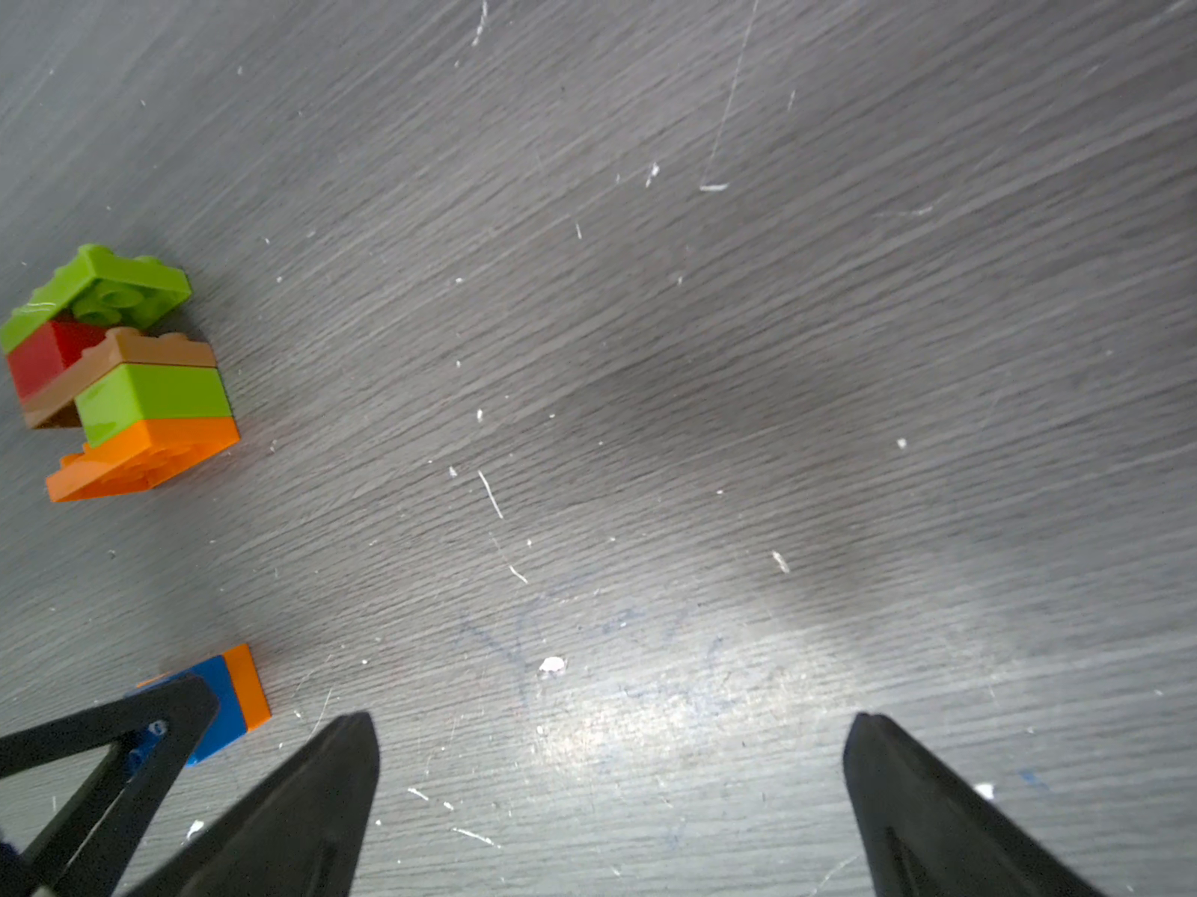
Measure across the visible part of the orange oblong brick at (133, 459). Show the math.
Physical size ≈ 7.2 cm
Edge pixels: (50, 498), (226, 417)
Apparent size = √((226 - 50)² + (498 - 417)²) = 194 px
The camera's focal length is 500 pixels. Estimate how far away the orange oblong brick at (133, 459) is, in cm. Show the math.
Depth = focal length · physical size / apparent size = 500 · 7.2 / 194 = 18.6 cm
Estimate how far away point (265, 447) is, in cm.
19.9
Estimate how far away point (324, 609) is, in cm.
19.7
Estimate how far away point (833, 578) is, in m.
0.14
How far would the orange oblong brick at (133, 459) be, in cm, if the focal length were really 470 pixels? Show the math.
Depth = focal length · physical size / apparent size = 470 · 7.2 / 194 = 17.4 cm
